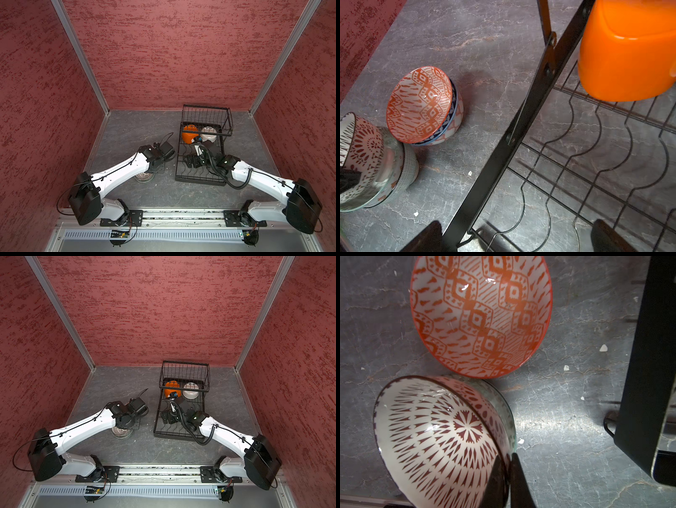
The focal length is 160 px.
* **tool tip to the dish rack located at (511,138) along axis:** 0.11 metres
